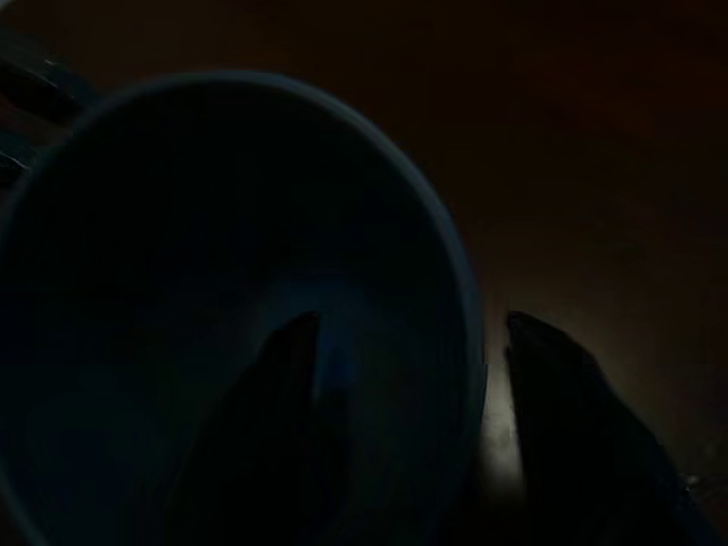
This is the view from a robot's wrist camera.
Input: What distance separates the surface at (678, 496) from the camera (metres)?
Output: 0.062
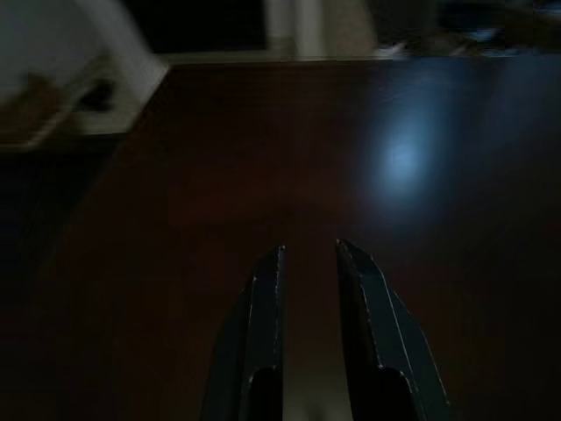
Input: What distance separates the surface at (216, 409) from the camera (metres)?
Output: 0.061
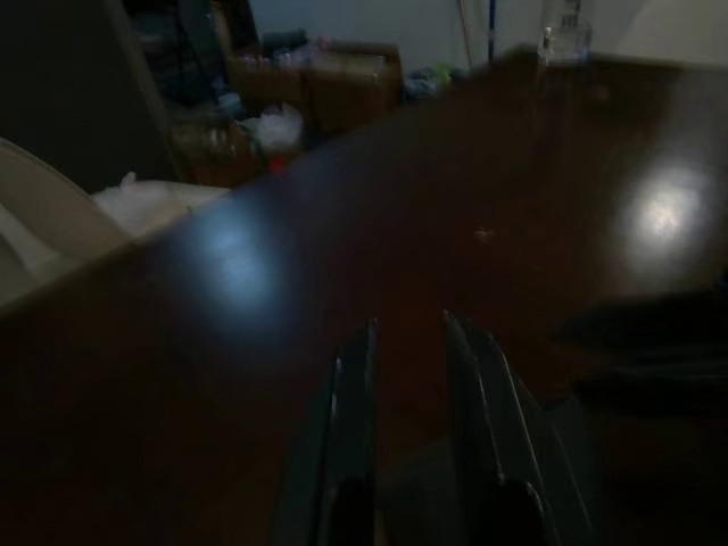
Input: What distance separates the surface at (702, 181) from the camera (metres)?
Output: 0.439
